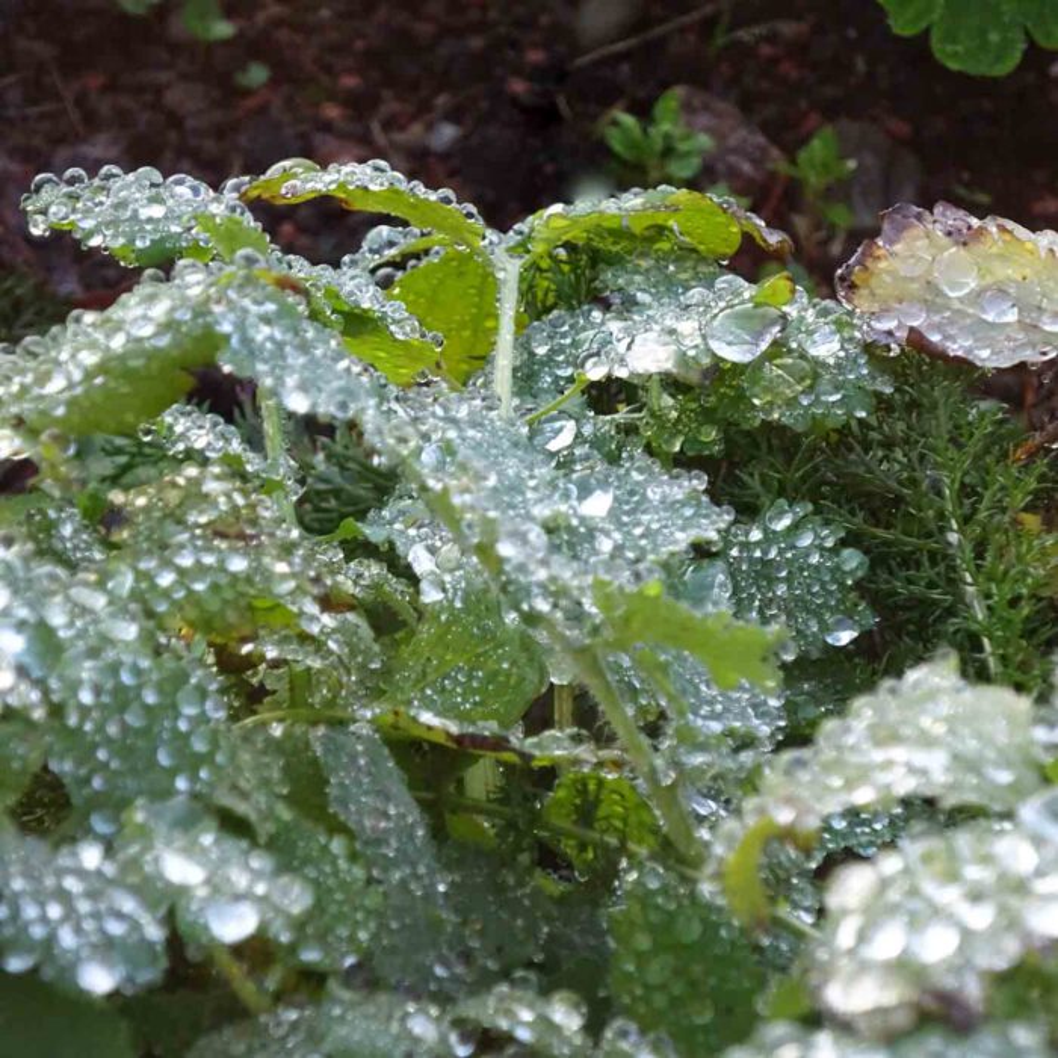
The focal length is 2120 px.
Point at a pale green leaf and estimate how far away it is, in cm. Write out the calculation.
Pixel: (369, 195)
Endpoints: (254, 180), (478, 216)
Size in pixels = sqrt((478 - 254)^2 + (216 - 180)^2) = 227 px
Real size ≈ 3.2 cm
Distance = focal length * real size / size in pixels = 2120 * 3.2 / 227 = 29.9 cm
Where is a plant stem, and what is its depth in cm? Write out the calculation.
Pixel: (640, 756)
Endpoints: (582, 650), (699, 865)
Size in pixels = sqrt((699 - 582)^2 + (865 - 650)^2) = 245 px
Real size ≈ 2.6 cm
Distance = focal length * real size / size in pixels = 2120 * 2.6 / 245 = 22.5 cm
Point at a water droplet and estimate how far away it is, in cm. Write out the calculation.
Pixel: (744, 331)
Endpoints: (709, 343), (783, 318)
Size in pixels = sqrt((783 - 709)^2 + (343 - 318)^2) = 78 px
Real size ≈ 1.1 cm
Distance = focal length * real size / size in pixels = 2120 * 1.1 / 78 = 29.9 cm
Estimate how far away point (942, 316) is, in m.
0.301
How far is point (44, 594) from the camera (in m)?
0.214
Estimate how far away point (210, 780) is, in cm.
21.0
